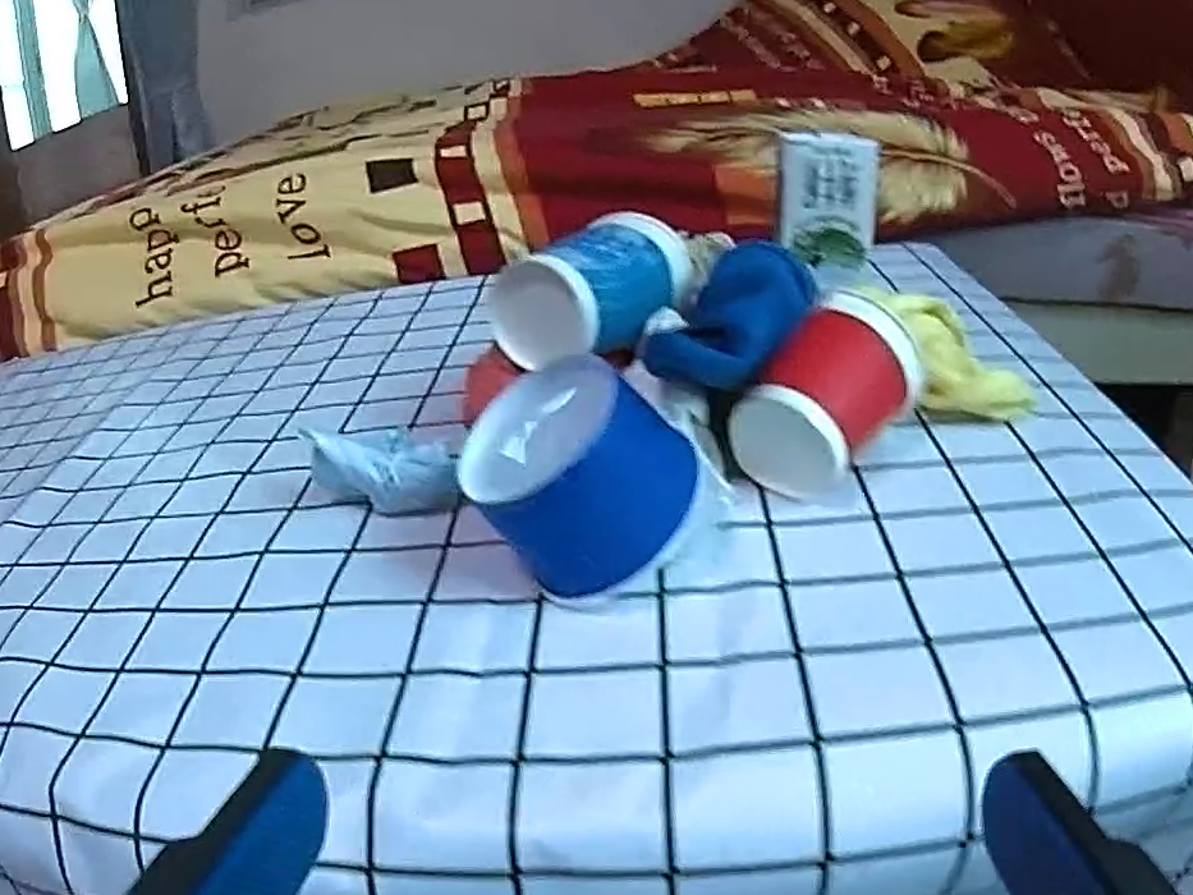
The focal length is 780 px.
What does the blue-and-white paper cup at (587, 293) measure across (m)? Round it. About 0.06 metres.
